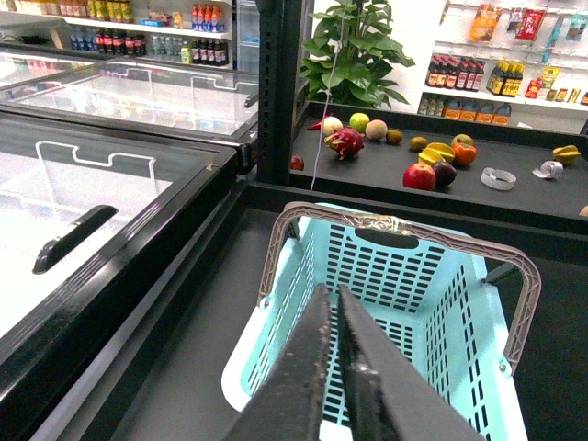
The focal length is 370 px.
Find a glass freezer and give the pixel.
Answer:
(110, 184)

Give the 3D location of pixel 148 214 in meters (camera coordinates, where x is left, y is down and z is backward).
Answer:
(0.260, -0.019, -0.652)

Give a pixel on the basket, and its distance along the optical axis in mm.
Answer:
(405, 275), 675 mm

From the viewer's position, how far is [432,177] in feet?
3.632

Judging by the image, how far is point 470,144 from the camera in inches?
54.02

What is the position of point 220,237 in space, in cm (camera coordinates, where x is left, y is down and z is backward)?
(16.3, 2.8, -82.2)

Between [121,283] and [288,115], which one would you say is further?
[288,115]

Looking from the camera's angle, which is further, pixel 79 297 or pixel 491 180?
pixel 491 180

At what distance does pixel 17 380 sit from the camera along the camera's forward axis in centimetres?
37.5

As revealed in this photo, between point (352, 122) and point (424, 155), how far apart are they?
0.358 meters

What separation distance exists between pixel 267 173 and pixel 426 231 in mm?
616

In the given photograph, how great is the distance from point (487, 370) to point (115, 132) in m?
0.993

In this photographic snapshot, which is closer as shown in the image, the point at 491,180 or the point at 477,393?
the point at 477,393

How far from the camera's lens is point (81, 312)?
456 mm

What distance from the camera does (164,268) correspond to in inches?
25.22

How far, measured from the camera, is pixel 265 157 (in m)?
0.936

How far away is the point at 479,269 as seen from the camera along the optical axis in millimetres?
533

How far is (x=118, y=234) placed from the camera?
596 millimetres

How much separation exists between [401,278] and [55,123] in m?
1.010
